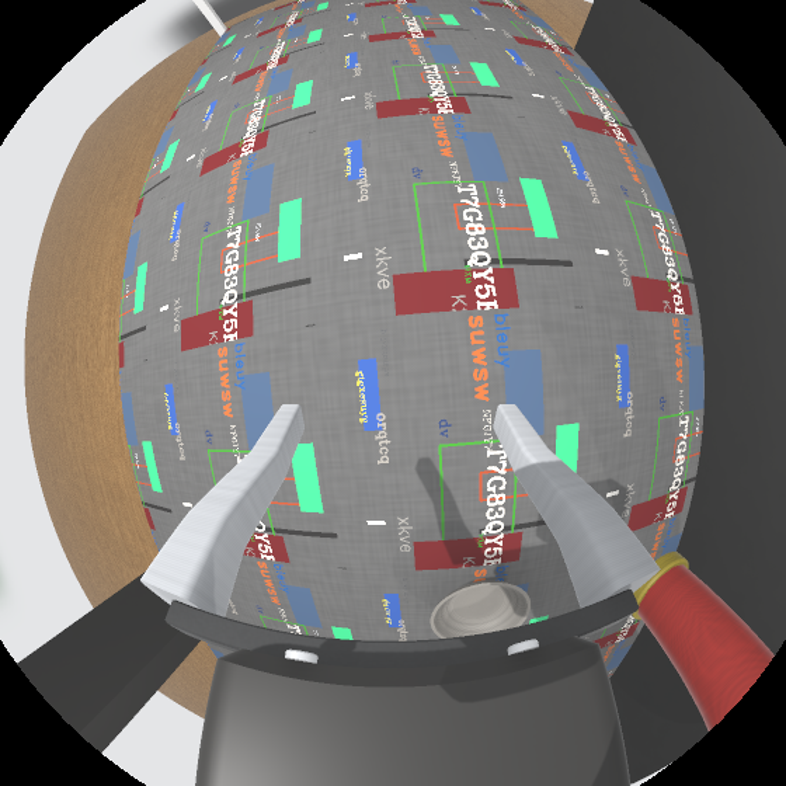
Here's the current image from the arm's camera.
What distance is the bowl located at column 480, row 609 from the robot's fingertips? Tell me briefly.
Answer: Around 8.9 inches, I'd say.
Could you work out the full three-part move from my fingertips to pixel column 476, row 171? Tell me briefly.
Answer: Approximately 2.6 inches right, 5.0 inches up and 6.3 inches forward.
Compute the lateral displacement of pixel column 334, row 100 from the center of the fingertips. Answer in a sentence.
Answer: It's 2.4 inches left.
